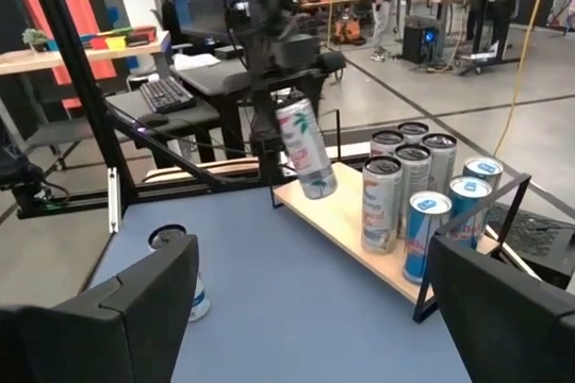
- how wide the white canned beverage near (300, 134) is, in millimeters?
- approximately 56 mm
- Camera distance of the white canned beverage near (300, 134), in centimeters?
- approximately 51.1 cm
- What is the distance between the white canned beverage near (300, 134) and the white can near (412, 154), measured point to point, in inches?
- approximately 7.0 in
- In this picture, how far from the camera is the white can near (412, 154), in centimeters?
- approximately 53.4 cm
